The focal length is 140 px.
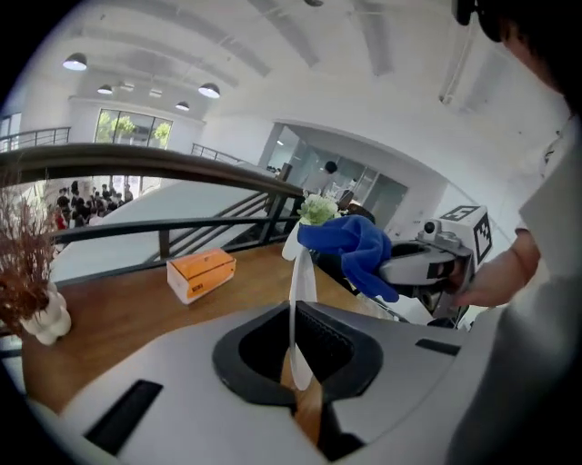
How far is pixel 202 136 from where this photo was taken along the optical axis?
15.230 feet

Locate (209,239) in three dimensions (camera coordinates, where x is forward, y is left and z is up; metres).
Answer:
(2.060, 1.335, -0.070)

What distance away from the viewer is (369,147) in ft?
9.194

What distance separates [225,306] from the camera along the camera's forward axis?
299 mm

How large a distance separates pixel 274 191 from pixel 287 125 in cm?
397.5

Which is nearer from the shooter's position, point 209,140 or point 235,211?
point 235,211

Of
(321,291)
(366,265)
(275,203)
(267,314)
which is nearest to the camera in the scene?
(267,314)

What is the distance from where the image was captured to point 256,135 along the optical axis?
117.39 inches

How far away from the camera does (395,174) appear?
2804mm

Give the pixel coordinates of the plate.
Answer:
(294,299)

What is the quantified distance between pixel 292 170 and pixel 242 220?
14.012 feet

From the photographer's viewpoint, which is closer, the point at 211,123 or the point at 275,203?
the point at 275,203

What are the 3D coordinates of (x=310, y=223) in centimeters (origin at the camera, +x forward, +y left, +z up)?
(54.5, -7.8, 4.5)

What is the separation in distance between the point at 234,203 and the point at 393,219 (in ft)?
12.648

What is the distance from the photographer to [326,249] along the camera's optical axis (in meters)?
0.166

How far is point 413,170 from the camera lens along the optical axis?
2.426 metres

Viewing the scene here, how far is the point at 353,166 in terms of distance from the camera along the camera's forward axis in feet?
11.760

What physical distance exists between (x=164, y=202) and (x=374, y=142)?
305.7 cm
